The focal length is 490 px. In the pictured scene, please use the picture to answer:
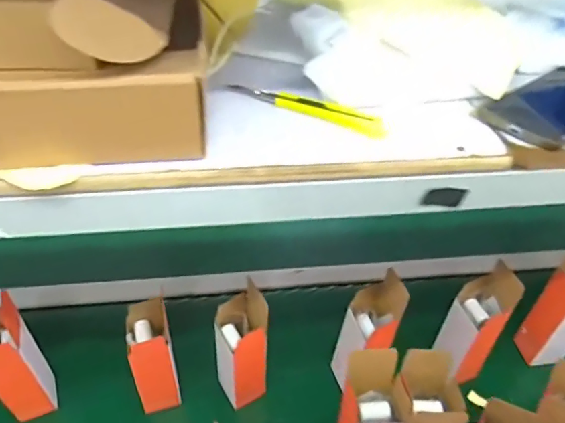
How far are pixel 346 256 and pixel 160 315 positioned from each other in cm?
70.7

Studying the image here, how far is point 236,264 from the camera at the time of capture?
1415 millimetres

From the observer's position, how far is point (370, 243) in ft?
4.317

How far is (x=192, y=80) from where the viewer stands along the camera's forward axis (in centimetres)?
33.8

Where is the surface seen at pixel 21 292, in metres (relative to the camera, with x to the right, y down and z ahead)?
(-0.499, 0.156, 0.937)

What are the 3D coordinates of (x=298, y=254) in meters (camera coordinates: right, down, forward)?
(0.045, 0.118, 1.362)

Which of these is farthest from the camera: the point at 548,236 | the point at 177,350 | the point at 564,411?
the point at 548,236

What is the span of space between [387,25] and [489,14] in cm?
10.4

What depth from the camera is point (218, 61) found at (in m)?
0.490

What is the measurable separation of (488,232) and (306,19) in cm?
89.0

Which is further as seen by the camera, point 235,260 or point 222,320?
point 235,260

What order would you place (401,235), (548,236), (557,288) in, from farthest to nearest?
(401,235)
(548,236)
(557,288)

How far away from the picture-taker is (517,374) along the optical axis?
0.878 m

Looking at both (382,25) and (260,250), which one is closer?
(382,25)

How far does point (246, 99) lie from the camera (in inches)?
17.36

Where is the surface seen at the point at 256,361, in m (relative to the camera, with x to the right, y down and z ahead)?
(-0.038, 0.216, 0.705)

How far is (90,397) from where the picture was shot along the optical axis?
1006 mm

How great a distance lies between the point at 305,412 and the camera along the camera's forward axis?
924 mm

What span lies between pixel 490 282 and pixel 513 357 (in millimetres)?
239

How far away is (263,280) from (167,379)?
12.10 inches

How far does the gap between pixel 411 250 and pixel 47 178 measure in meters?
1.073

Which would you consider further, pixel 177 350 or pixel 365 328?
pixel 177 350

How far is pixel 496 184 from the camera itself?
45.8 centimetres
